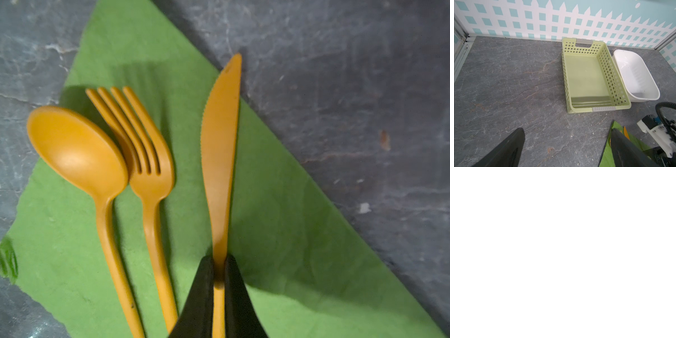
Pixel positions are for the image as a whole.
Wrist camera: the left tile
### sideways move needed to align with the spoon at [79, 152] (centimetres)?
5.6 centimetres to the left

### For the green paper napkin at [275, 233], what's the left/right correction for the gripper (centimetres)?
2.6 centimetres to the right

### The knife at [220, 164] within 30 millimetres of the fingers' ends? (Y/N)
N

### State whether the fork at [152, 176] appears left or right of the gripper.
Left

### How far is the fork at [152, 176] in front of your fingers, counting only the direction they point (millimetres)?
11 millimetres

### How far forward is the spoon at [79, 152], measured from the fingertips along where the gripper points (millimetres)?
11 millimetres

